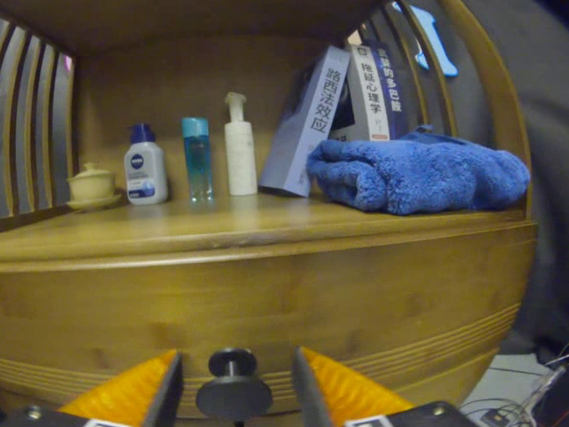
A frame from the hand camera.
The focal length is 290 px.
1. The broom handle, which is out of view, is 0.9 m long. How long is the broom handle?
The broom handle is 0.9 m long.
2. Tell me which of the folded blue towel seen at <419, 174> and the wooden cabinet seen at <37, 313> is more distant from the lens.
The folded blue towel is the more distant one.
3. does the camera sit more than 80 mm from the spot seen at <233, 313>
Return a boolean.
True
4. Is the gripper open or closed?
It is open.
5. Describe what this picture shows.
A gripper with orange fingers faces a wooden shelf holding a lidded cup, three bottles, some books and a fluffy blue towel.
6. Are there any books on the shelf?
Yes, there are.
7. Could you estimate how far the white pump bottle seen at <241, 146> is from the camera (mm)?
432 mm from the camera.
